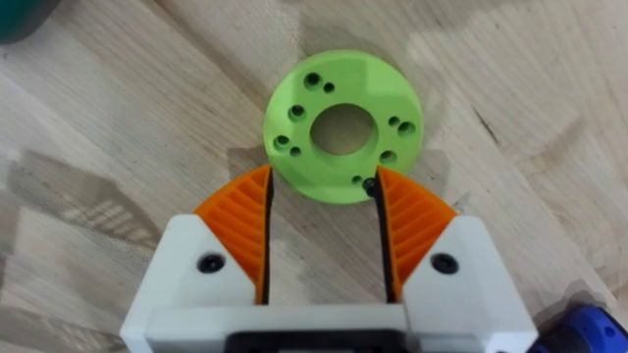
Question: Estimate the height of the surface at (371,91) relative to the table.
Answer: approximately 2.0 cm

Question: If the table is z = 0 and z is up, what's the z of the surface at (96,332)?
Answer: approximately 0.0 cm

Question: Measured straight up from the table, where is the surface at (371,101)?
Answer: approximately 2.0 cm

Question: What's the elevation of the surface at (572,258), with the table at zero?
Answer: approximately 0.0 cm

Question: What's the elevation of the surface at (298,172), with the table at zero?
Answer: approximately 2.0 cm

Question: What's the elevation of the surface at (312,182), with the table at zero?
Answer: approximately 2.0 cm

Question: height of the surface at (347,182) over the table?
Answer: approximately 2.0 cm

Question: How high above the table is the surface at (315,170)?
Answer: approximately 2.1 cm

